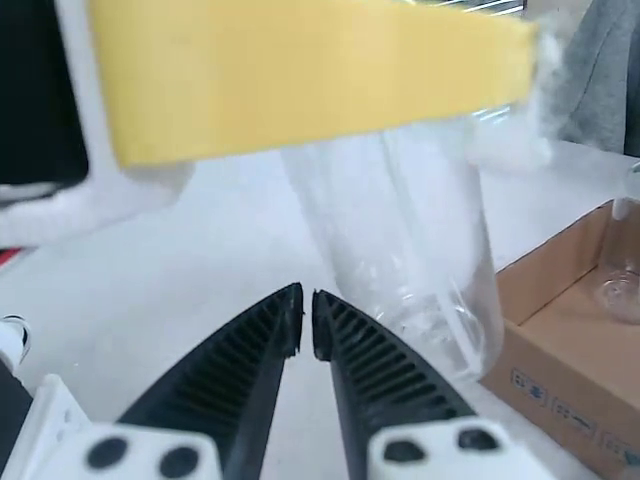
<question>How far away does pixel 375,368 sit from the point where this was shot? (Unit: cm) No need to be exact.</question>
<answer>10</answer>
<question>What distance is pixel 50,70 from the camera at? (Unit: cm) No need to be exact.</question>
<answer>6</answer>
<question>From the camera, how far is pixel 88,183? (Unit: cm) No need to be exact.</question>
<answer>7</answer>
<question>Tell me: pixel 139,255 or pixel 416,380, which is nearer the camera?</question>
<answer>pixel 416,380</answer>
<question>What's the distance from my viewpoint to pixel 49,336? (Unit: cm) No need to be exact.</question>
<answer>32</answer>
